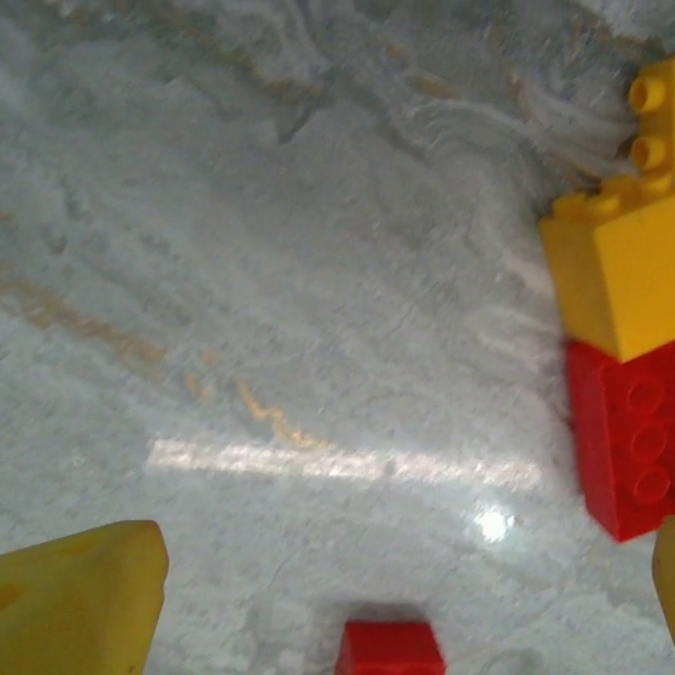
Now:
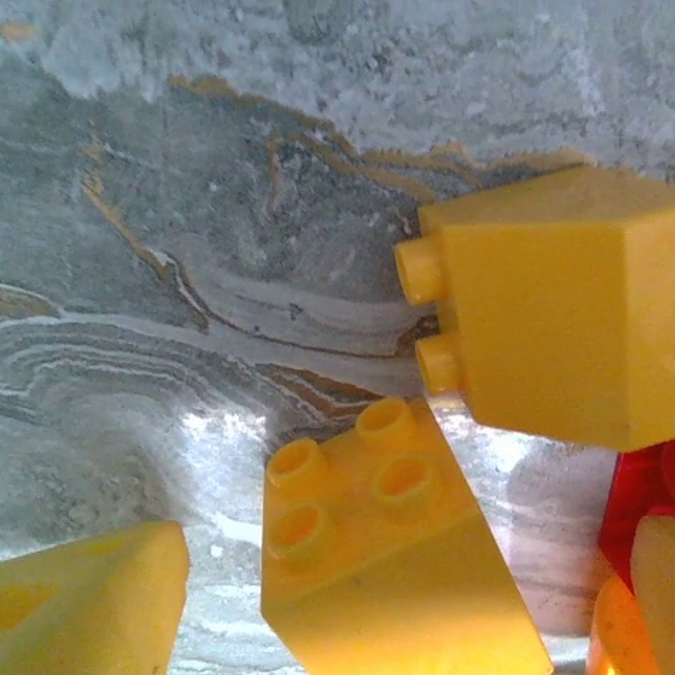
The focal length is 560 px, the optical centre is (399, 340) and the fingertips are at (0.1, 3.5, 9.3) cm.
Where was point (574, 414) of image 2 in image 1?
out of view
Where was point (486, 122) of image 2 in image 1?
out of view
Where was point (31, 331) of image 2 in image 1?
[444, 108]
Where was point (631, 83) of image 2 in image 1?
out of view
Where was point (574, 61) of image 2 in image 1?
out of view
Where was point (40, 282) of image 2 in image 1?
[457, 80]
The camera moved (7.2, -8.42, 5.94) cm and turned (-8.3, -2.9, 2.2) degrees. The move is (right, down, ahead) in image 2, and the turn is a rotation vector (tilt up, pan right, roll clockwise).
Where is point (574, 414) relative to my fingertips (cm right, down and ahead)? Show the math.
Same point in image 1: out of view, so can't triangulate
Depth by eye ~ 7.5 cm
Right of the camera = (x - centre x) * depth / focal length = (574 - 399) * 7.5 / 560 = 2.3 cm
Down from the camera = (y - centre y) * depth / focal length = (414 - 340) * 7.5 / 560 = 1.0 cm
Offset = (right, down, depth) - fingertips = (2.3, 1.0, 7.5) - (0.1, 3.5, 9.3) = (2.2, -2.5, -1.8) cm
Between the fingers? no
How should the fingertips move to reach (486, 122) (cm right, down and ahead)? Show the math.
Same point in image 1: out of view, so can't triangulate
Depth by eye ~ 8.4 cm
Right of the camera = (x - centre x) * depth / focal length = (486 - 399) * 8.4 / 560 = 1.3 cm
Down from the camera = (y - centre y) * depth / focal length = (122 - 340) * 8.4 / 560 = -3.3 cm
Offset = (right, down, depth) - fingertips = (1.3, -3.3, 8.4) - (0.1, 3.5, 9.3) = (1.2, -6.8, -0.9) cm
Between the fingers? no
